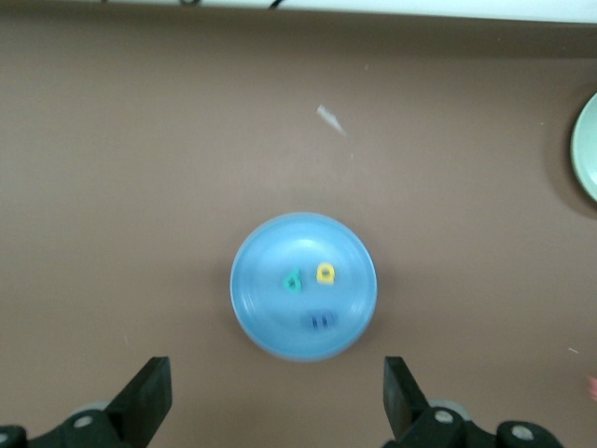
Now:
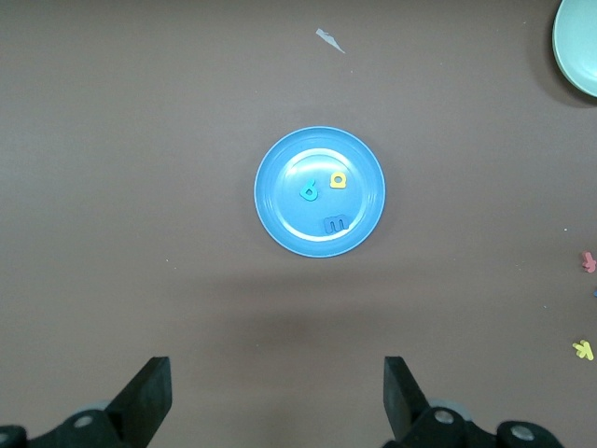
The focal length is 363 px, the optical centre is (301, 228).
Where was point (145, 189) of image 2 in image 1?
[110, 259]
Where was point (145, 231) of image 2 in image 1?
[105, 307]
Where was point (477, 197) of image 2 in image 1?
[477, 305]
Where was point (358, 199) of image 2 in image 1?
[346, 296]
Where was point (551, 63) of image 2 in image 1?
[568, 170]
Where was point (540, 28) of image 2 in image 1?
[558, 131]
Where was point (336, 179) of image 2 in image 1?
[323, 271]
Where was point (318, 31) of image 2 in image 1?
[320, 108]
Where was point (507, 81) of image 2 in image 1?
[520, 183]
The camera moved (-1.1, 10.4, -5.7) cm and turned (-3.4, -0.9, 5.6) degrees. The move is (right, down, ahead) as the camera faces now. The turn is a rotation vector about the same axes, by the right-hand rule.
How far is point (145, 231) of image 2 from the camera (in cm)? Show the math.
In image 1: (105, 307)
Lens distortion: small
Without the rotation = (105, 307) rotated by (3.4, 0.9, -5.6) degrees = (122, 302)
Disparity in y = 302 - 231 = 71 px
Pixels from centre = 302 - 228 = 74 px
Depth = (focal length * move down - pixels from centre * move ahead) / disparity = (363 * 10.4 - 74 * (-5.7)) / 71 = (3775.2 - (-421.8)) / 71 = 4197 / 71 = 59.1 cm
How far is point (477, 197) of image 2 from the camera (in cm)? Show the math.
In image 1: (477, 305)
Lens distortion: small
Without the rotation = (477, 305) rotated by (3.4, 0.9, -5.6) degrees = (488, 266)
Disparity in y = 266 - 197 = 69 px
Pixels from centre = 266 - 228 = 38 px
Depth = (focal length * move down - pixels from centre * move ahead) / disparity = (363 * 10.4 - 38 * (-5.7)) / 69 = (3775.2 - (-216.6)) / 69 = 3991.8 / 69 = 57.9 cm
